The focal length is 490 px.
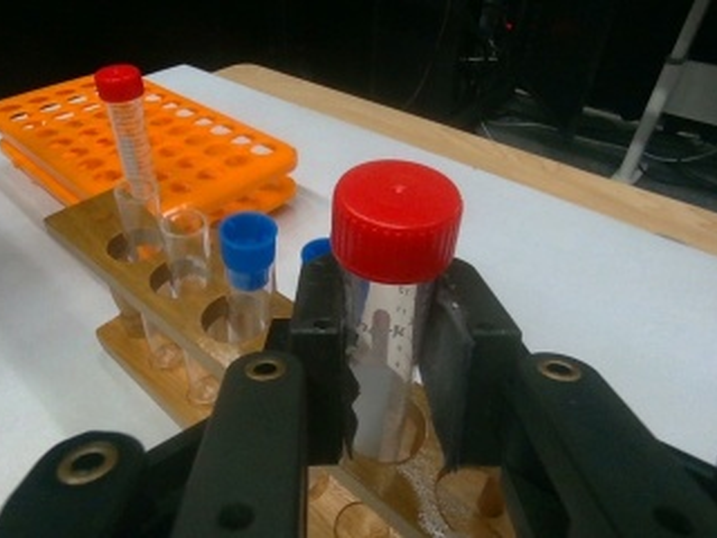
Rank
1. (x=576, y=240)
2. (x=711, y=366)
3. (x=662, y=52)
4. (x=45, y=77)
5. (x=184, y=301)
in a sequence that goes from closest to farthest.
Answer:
1. (x=184, y=301)
2. (x=711, y=366)
3. (x=576, y=240)
4. (x=45, y=77)
5. (x=662, y=52)

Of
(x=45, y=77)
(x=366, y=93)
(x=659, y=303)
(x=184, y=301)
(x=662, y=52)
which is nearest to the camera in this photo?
(x=184, y=301)

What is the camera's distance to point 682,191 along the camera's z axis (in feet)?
5.12

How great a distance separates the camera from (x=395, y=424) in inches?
3.90

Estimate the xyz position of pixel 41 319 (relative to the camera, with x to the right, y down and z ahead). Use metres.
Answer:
(-0.180, 0.029, 0.265)

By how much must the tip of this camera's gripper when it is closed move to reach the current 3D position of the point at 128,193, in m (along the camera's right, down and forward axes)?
(-0.087, -0.036, 0.060)

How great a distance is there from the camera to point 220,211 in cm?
29.7

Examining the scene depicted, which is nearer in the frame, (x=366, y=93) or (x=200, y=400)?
(x=200, y=400)

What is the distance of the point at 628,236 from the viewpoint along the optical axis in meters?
0.34

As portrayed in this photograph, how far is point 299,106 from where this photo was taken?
0.50 metres

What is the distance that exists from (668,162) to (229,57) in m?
1.48

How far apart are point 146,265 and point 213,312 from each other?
0.114 ft

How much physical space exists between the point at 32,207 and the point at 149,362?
0.20m

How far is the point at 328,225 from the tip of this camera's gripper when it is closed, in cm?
23.6

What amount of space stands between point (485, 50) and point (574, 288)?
1.68 m

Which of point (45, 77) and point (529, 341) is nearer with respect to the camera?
point (529, 341)

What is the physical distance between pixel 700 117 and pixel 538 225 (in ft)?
4.59

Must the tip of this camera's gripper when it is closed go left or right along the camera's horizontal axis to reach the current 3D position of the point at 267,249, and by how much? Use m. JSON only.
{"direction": "left", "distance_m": 0.028}

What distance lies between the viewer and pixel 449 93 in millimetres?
1566

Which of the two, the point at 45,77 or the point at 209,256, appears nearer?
the point at 209,256

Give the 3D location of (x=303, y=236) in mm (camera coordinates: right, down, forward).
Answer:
(-38, -22, 333)

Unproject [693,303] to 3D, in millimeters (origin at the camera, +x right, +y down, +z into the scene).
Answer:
(198, 21, 297)

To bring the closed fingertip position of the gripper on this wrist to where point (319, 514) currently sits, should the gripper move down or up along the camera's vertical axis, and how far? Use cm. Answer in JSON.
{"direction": "down", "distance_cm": 8.3}

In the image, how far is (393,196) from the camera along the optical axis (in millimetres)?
67

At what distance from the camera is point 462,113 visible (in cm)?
174.6

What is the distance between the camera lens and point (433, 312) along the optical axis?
0.272 feet

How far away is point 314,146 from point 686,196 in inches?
60.10
